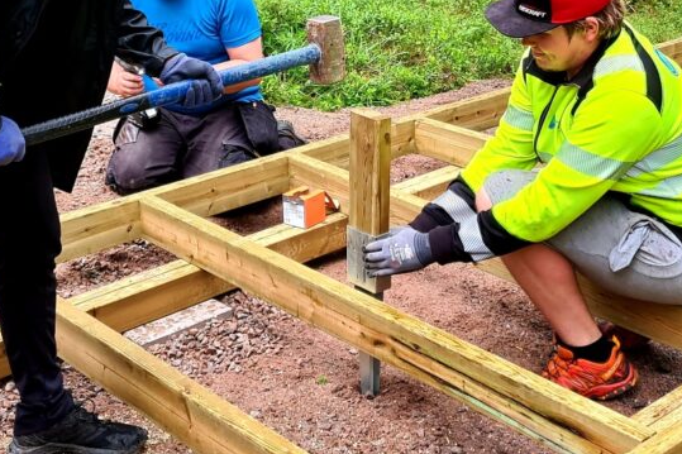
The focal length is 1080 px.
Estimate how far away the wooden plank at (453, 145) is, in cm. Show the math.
Opposite edges: (414, 125), (483, 143)
Real size ≈ 33.4 cm
Apparent size = √((483 − 414)² + (143 − 125)²) = 71 px
Depth = focal length × real size / apparent size = 1080 × 33.4 / 71 = 508.1 cm
